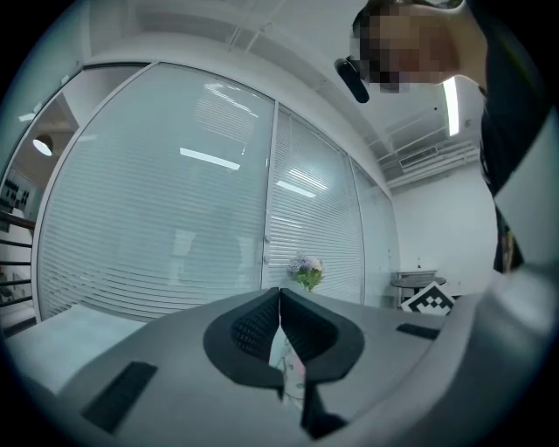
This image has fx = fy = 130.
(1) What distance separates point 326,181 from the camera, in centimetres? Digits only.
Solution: 104.5
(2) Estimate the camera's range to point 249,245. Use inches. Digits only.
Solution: 23.1
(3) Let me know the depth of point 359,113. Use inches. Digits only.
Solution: 68.8
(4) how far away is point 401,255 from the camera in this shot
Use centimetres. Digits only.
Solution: 218.2
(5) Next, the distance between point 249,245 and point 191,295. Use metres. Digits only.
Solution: 0.318
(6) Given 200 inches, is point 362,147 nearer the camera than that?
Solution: Yep.
